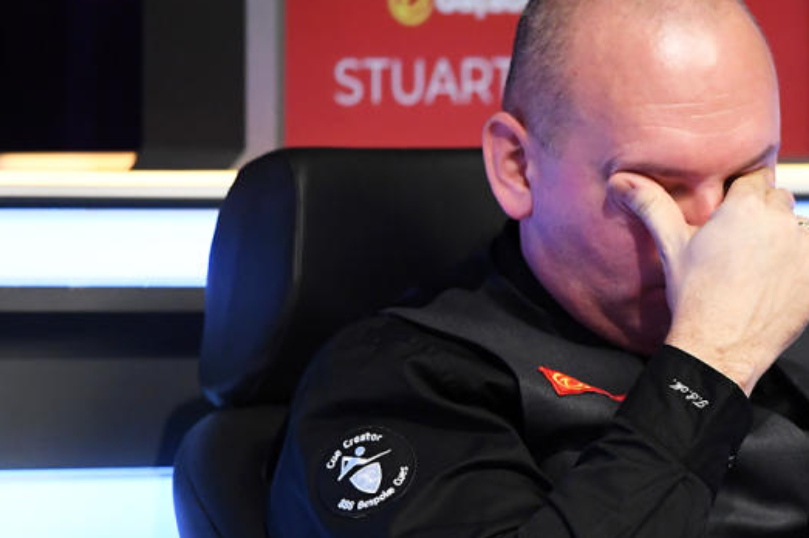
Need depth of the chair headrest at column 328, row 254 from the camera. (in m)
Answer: 1.748 m
